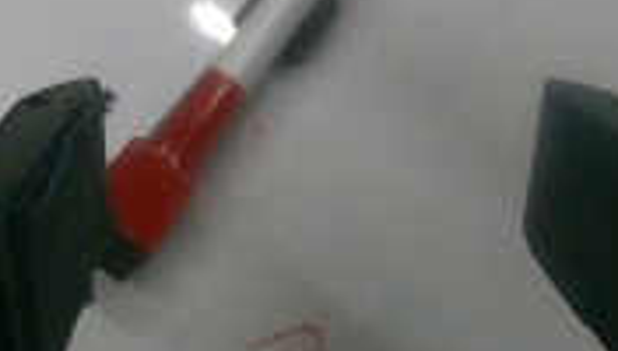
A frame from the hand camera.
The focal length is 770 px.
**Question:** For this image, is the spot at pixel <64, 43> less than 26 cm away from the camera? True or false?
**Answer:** true

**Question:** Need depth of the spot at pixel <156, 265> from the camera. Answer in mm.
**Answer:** 155 mm

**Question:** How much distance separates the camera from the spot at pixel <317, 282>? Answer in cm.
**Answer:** 15.1 cm

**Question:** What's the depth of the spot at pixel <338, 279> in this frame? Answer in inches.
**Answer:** 6.0 in

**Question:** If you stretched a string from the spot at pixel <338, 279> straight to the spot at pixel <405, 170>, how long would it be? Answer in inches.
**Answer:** 1.1 in

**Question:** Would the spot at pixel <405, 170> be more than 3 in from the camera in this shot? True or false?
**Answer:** true

